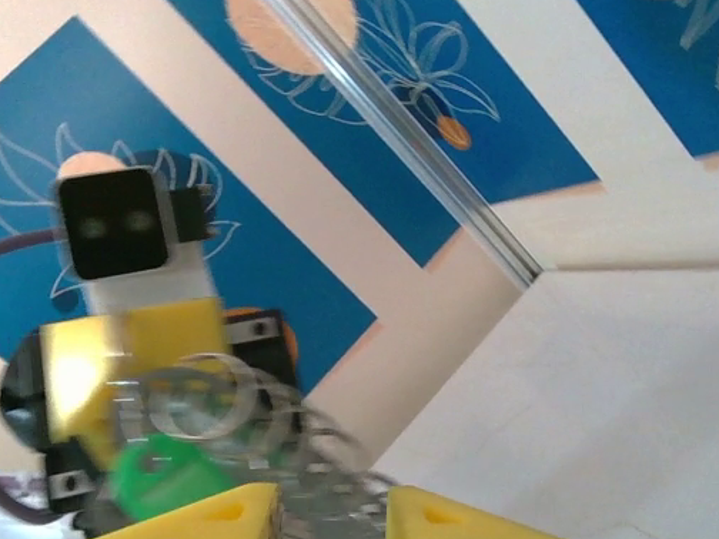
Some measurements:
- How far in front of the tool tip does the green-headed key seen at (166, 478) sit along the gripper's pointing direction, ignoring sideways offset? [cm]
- 2.7 cm.
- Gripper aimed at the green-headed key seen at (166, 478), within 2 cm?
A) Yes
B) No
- B
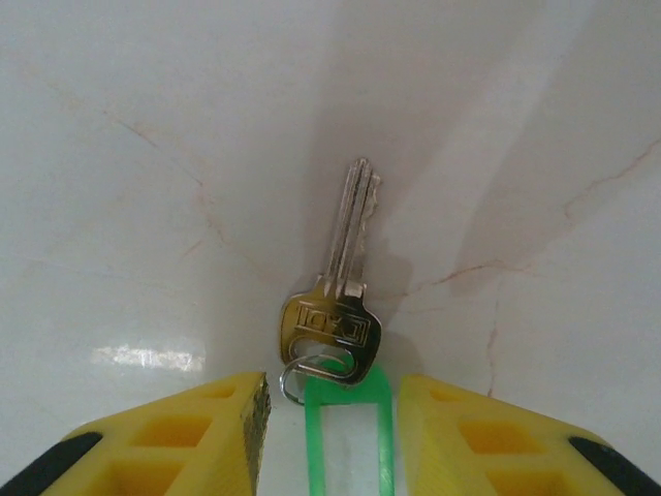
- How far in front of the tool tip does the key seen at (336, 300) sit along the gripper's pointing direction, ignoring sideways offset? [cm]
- 1.2 cm.
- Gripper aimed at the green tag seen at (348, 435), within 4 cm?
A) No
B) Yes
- B
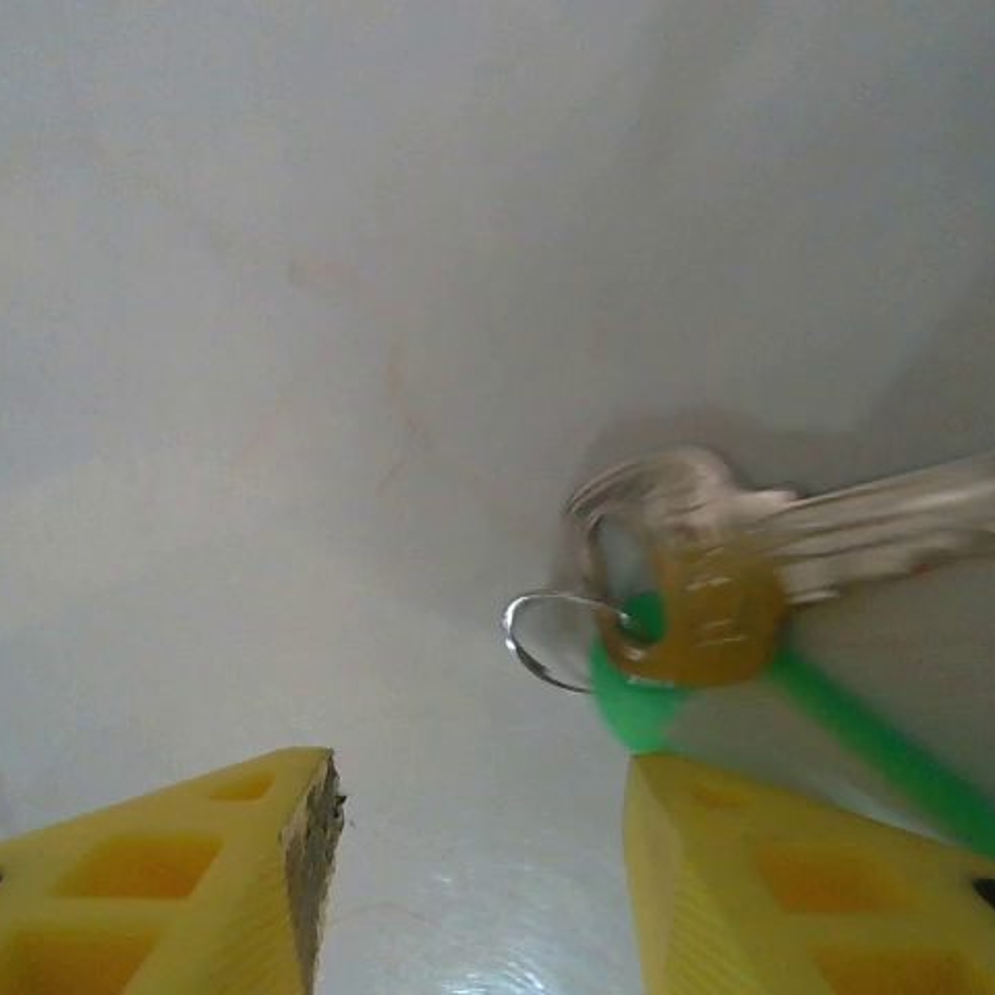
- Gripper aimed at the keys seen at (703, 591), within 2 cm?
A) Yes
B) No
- B
